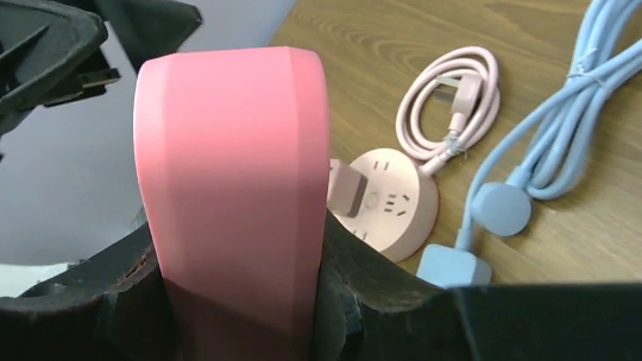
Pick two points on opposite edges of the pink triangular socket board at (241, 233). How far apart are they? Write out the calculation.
Real size ≈ 3.0 cm
Edge pixels: (152, 233), (322, 233)
Size in the image = 322 - 152 = 170 px
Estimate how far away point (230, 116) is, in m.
0.074
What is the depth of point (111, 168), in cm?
83.5
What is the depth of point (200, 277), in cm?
8.6
